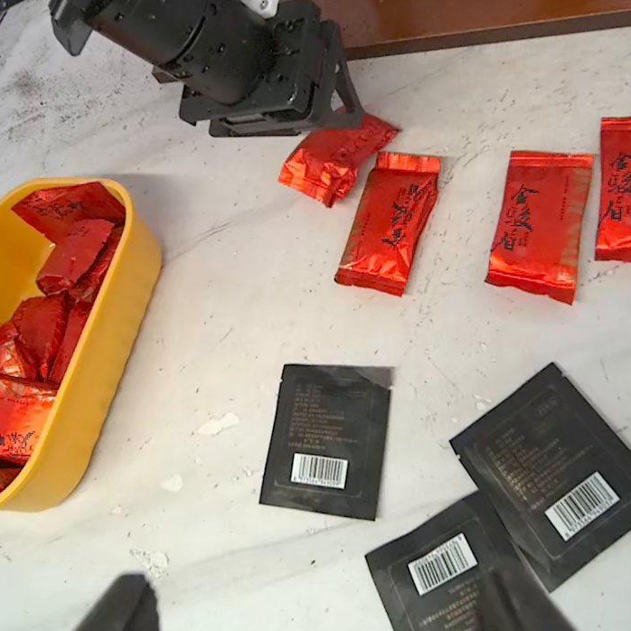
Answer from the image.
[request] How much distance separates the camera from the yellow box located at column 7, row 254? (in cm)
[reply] ~53.7 cm
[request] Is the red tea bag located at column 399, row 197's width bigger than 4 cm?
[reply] Yes
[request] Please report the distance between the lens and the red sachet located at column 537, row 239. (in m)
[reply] ~0.395 m
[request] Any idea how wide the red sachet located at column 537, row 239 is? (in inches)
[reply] ~2.0 in
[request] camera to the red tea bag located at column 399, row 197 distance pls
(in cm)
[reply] ~44.5 cm
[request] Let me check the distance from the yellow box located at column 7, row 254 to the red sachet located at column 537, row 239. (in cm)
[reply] ~43.9 cm
